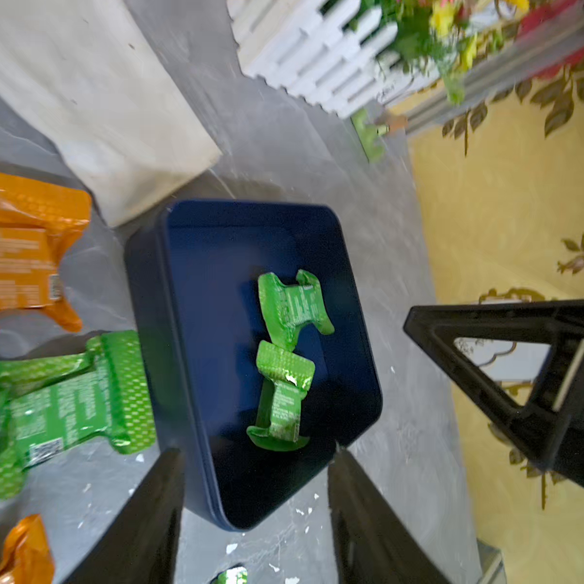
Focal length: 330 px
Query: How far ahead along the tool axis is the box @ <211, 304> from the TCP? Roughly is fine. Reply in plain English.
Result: In the gripper's forward direction, the gap from the tips to the box @ <211, 304> measures 16cm.
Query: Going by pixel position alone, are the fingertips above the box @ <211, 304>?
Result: No.
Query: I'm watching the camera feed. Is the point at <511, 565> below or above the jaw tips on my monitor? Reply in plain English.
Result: The point at <511, 565> appears below the jaw tips in the camera image.
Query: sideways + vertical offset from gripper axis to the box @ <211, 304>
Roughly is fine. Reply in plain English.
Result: The sideways and vertical offset from the gripper's axis to the box @ <211, 304> is 3cm to the left and 4cm down.
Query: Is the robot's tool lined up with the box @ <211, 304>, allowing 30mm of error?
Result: no
